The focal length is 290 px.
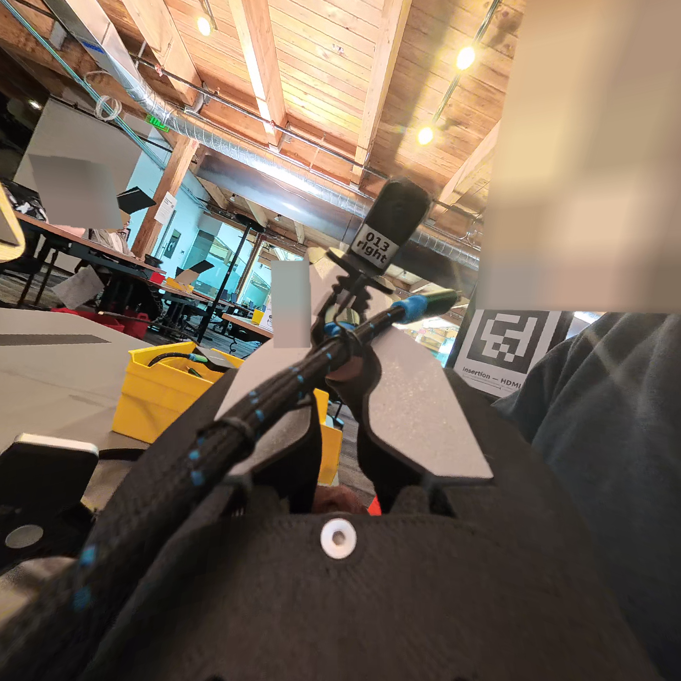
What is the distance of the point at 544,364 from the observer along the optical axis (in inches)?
13.66

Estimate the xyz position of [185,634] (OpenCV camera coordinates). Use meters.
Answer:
(-0.021, 0.041, 0.039)

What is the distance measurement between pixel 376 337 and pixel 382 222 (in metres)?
0.185

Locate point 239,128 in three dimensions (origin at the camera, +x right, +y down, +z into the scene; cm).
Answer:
(-144.6, -305.2, 410.8)

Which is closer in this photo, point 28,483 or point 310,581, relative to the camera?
point 310,581

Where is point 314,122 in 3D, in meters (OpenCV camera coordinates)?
(-0.341, -2.892, 3.785)

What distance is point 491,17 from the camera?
196.4 centimetres

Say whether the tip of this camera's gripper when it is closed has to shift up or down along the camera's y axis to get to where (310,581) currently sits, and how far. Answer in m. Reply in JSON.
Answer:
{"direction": "down", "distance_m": 0.048}

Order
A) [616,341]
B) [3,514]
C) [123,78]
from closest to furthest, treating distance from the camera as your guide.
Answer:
[3,514]
[616,341]
[123,78]

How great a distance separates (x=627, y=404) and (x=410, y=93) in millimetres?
3665

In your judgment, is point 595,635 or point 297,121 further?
point 297,121

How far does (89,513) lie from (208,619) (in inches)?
8.09

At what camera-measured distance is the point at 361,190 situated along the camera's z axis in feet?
14.051

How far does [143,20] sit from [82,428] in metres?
4.472

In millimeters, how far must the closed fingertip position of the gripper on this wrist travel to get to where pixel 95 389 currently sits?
477

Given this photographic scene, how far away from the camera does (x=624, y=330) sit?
26.7 cm

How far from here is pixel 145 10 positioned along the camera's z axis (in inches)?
111.59

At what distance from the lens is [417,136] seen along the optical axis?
3.287 metres

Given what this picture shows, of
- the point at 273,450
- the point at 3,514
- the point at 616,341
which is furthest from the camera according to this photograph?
the point at 616,341

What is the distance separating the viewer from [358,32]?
8.183 feet

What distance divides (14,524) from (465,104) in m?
3.772

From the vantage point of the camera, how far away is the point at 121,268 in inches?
93.24

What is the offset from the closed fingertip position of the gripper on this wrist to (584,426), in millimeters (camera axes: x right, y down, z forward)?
(207, 83, 100)

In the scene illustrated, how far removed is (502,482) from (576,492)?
0.221 m

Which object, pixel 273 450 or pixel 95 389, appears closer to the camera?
pixel 273 450

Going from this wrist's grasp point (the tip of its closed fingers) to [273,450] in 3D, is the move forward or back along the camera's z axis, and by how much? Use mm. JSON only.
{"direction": "back", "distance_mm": 75}

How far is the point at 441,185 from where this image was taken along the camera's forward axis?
384.2 cm
